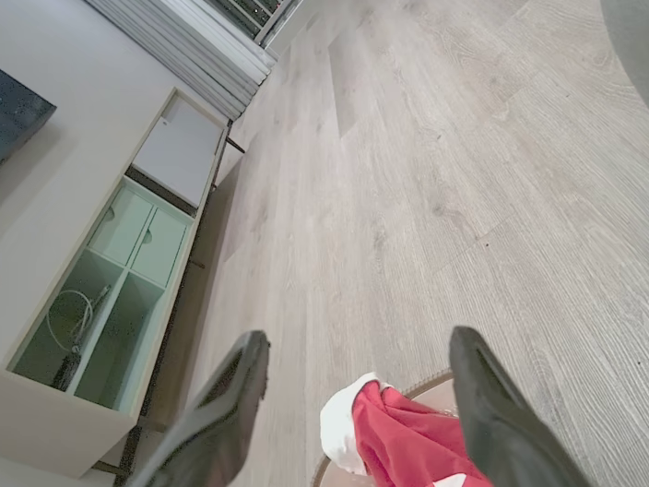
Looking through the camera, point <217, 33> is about 3.78 metres away.
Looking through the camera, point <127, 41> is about 3.63 metres away.
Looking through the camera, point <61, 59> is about 2.88 metres away.
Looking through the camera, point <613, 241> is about 0.60 metres away.
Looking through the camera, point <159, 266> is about 1.79 metres away.
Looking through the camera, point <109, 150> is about 2.65 metres away.
